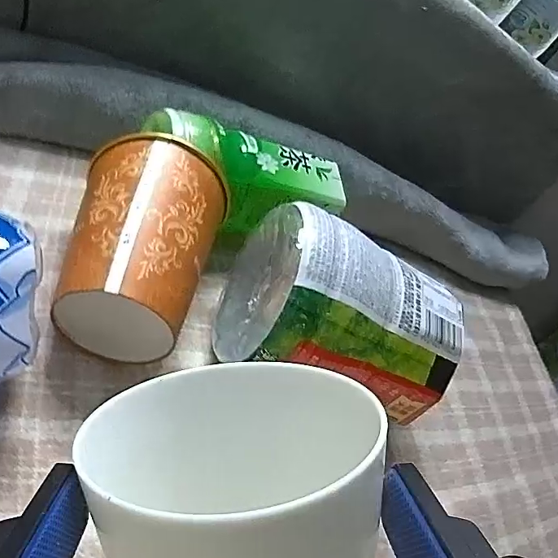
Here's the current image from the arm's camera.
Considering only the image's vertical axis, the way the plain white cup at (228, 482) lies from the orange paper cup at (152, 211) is down.
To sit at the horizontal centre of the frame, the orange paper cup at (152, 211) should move right.
